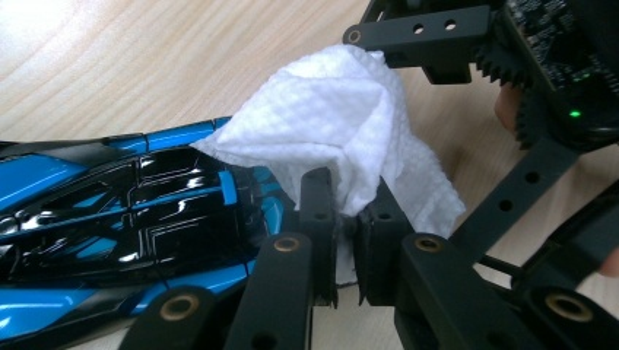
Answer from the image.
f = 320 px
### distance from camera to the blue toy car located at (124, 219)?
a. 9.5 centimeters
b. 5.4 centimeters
a.

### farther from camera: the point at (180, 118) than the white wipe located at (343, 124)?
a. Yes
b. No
a.

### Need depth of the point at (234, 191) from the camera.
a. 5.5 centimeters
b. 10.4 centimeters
b.

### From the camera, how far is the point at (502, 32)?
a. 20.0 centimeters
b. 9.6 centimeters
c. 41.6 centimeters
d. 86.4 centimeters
b.

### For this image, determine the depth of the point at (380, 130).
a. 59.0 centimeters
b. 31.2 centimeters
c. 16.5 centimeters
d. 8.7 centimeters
d.

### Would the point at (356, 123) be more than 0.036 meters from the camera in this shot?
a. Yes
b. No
a.

